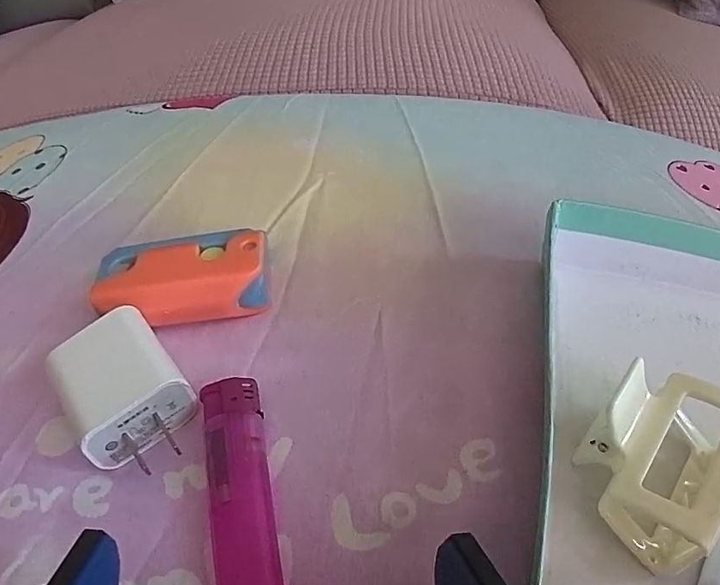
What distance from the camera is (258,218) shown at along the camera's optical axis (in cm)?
23.6

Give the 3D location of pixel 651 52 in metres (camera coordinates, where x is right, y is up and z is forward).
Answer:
(0.296, 0.251, 0.431)

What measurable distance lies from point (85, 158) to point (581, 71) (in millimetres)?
450

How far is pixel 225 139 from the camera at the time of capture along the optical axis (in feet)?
0.953

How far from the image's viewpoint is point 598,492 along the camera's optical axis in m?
0.139

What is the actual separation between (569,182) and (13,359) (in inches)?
10.76

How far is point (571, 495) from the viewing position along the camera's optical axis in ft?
0.457

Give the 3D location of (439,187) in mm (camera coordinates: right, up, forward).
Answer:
(38, 50, 245)

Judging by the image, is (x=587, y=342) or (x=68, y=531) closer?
(x=68, y=531)

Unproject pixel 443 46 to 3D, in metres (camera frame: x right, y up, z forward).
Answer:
(0.075, 0.207, 0.406)

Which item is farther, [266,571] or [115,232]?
[115,232]

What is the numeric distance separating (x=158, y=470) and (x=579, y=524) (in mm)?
134

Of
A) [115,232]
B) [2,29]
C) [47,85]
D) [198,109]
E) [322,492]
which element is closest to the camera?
[322,492]

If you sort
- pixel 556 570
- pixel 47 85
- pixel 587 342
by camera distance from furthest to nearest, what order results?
pixel 47 85 → pixel 587 342 → pixel 556 570

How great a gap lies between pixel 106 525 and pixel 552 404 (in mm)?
140

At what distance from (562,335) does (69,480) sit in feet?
0.596

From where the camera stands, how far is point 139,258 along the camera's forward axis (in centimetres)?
19.8

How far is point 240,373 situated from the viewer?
0.180m

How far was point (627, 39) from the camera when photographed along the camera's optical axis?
46.9cm

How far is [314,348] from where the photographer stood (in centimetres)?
18.6

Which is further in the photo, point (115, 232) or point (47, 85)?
point (47, 85)

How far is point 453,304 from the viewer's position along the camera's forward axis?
0.643 ft

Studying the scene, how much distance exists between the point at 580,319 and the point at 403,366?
70 mm
